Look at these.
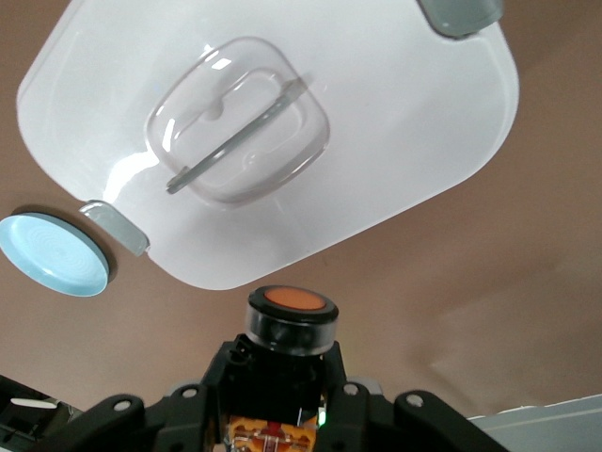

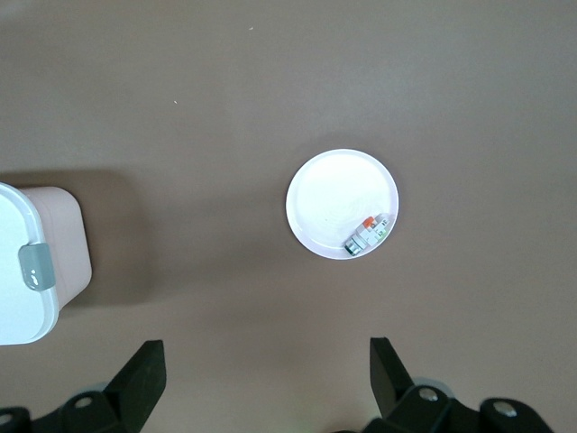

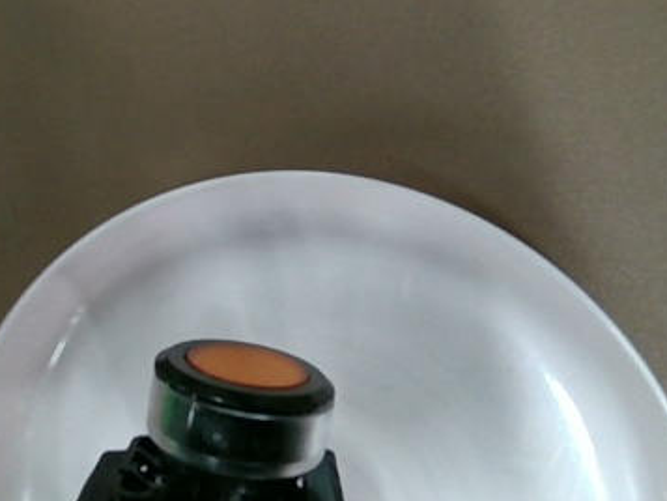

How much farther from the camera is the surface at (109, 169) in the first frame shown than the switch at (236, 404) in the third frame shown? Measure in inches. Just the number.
6.3
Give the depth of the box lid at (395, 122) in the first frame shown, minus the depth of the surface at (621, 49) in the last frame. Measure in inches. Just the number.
2.1
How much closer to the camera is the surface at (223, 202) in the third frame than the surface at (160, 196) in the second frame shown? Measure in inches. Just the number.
16.9
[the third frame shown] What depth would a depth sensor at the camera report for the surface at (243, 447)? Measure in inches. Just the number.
5.0
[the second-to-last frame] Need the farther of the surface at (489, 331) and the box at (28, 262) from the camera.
surface at (489, 331)
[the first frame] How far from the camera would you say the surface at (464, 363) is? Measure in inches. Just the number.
24.6
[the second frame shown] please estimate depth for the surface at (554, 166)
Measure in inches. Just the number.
22.2
